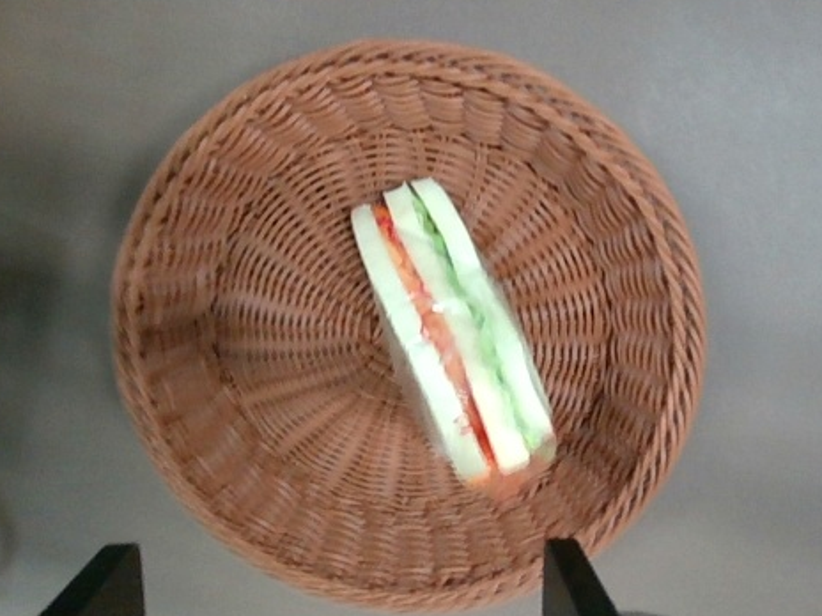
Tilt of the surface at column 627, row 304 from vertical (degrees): 28
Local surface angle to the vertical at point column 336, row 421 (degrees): 89
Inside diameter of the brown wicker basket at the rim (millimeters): 274
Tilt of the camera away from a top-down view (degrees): 14
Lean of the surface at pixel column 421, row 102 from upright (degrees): 31
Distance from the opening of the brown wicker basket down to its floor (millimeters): 43
